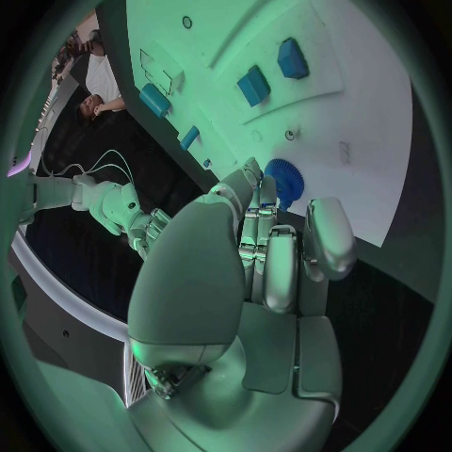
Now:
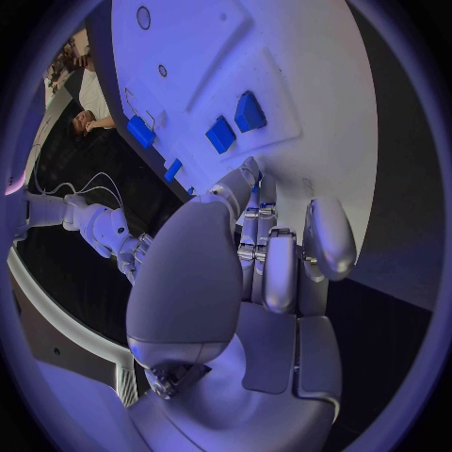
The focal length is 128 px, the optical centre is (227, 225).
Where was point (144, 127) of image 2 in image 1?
[158, 94]
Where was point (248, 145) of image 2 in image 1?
[283, 100]
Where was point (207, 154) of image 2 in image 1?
[230, 117]
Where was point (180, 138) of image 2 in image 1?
[199, 102]
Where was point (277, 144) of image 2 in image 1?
[315, 101]
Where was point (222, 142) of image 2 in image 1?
[257, 92]
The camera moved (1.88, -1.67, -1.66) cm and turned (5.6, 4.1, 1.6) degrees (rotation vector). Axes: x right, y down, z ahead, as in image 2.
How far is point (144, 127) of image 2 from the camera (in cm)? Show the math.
Same point in image 1: (158, 94)
Lens distortion: too large to triangulate
Depth ~ 19.2 cm
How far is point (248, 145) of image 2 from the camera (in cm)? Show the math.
Same point in image 1: (283, 100)
Lens distortion: too large to triangulate
Depth ~ 10.5 cm
